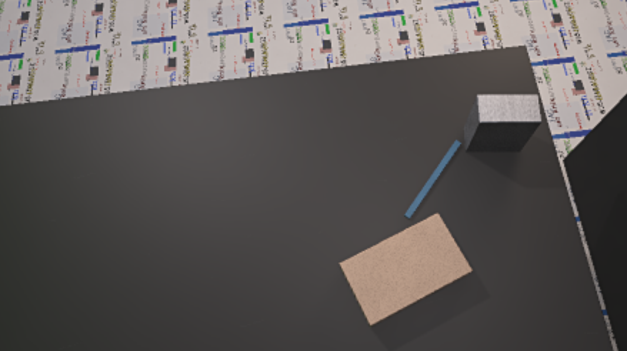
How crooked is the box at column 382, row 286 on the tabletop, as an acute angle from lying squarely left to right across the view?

around 26 deg

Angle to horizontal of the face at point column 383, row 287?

around 0 deg

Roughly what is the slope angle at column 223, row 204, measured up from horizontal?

around 0 deg

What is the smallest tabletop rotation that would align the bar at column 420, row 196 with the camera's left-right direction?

around 53 deg

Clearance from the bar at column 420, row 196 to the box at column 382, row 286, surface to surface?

around 0.7 in

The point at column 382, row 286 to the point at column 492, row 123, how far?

around 10.8 in

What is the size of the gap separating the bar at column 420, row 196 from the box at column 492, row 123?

around 0.3 in

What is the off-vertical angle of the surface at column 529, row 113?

around 90 deg

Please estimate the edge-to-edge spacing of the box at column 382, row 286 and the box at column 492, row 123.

around 4.9 in

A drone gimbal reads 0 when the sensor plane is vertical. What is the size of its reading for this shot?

around 70 deg

